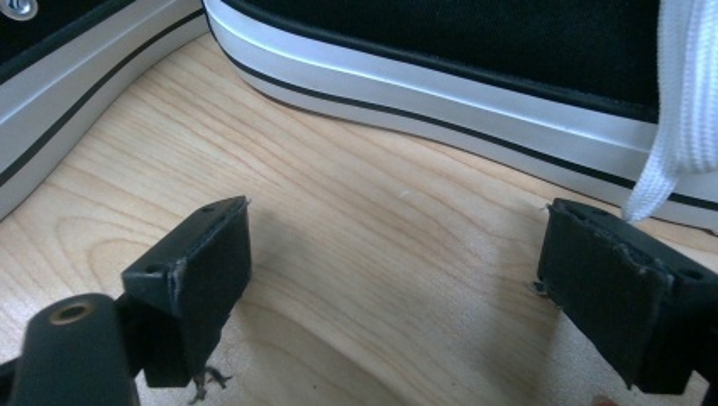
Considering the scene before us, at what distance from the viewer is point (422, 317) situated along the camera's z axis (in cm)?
9.8

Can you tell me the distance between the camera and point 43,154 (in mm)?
113

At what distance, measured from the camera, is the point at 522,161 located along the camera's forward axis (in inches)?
4.40

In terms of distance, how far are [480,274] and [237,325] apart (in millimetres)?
67

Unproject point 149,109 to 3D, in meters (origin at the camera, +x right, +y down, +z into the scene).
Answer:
(-0.074, -0.033, 0.130)

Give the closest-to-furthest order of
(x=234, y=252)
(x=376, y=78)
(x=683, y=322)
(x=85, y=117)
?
(x=683, y=322)
(x=234, y=252)
(x=376, y=78)
(x=85, y=117)

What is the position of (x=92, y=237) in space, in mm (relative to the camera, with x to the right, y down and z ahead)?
(-78, 10, 107)

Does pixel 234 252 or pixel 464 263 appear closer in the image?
pixel 234 252

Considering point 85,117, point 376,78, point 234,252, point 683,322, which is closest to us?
point 683,322

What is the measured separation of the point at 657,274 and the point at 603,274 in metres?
0.011

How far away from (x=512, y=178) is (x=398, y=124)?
1.57 inches

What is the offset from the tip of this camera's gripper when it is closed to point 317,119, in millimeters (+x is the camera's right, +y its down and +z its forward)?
(-23, -35, 15)

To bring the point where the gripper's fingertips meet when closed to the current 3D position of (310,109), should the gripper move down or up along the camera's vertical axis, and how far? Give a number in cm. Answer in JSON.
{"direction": "up", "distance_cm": 3.8}

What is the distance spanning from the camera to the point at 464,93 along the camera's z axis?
0.097 m

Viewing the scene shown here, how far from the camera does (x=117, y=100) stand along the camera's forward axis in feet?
0.429

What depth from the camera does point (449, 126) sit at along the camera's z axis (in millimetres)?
109

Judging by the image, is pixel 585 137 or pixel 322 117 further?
pixel 322 117

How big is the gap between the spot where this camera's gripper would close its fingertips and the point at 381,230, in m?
0.005

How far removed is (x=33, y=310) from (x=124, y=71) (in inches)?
3.17

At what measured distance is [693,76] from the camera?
72 millimetres

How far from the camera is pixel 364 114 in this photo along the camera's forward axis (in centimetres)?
11.7

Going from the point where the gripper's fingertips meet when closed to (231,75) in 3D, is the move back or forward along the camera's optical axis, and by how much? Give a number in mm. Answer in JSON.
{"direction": "forward", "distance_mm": 25}

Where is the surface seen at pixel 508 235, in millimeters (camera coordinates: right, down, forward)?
(44, 10, 108)

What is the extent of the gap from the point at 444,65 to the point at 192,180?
0.083m

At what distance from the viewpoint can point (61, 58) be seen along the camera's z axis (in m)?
0.105

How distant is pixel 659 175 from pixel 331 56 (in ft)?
0.285

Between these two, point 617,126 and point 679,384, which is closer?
point 679,384
